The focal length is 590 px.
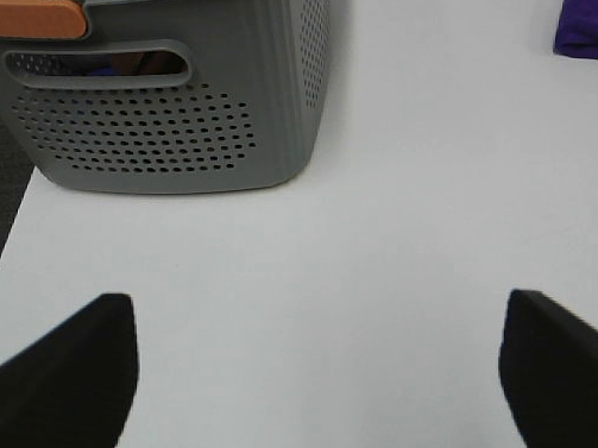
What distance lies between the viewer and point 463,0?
599 mm

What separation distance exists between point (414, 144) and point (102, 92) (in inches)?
9.71

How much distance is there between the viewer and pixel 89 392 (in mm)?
101

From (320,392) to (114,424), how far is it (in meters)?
0.269

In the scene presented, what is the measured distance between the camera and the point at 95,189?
19.05 inches

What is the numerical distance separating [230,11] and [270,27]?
29 millimetres

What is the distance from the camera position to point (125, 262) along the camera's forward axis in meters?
0.447

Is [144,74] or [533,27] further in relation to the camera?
[533,27]

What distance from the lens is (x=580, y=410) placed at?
0.301ft

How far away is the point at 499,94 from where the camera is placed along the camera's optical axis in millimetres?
508

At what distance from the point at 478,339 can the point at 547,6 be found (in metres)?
0.381

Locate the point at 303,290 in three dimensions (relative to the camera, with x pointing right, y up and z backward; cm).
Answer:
(0.3, -4.6, -41.4)

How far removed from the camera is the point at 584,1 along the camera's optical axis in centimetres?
52.7

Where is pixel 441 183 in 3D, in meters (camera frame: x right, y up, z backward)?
(0.112, 0.032, -0.456)

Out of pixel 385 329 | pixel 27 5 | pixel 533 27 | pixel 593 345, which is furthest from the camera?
pixel 533 27

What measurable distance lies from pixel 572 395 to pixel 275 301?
1.062 feet

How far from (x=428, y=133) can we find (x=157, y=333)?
0.267m

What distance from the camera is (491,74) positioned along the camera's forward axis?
1.722 ft

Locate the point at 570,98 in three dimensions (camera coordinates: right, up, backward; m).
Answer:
(0.234, 0.109, -0.496)

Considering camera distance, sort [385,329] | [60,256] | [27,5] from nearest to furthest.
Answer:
1. [27,5]
2. [385,329]
3. [60,256]

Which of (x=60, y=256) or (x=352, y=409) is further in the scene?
(x=60, y=256)

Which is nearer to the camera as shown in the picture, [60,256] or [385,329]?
[385,329]

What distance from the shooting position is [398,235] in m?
0.432
